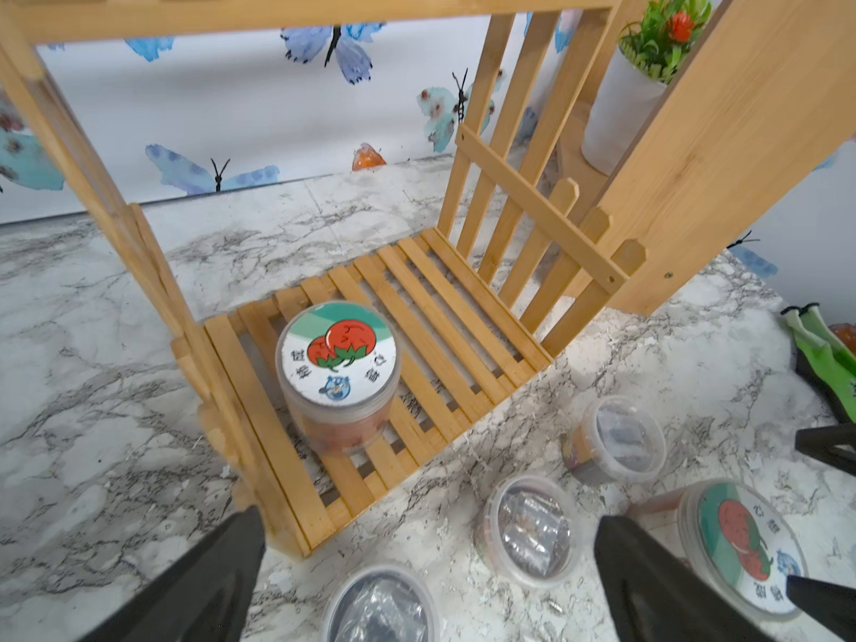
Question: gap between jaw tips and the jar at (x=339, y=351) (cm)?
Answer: 15.9

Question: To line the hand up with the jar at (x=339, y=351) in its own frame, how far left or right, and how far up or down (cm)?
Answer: 5.9 to the left and 3.4 down

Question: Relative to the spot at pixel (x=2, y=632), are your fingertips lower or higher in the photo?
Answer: higher

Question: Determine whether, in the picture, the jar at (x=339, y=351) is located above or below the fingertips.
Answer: above

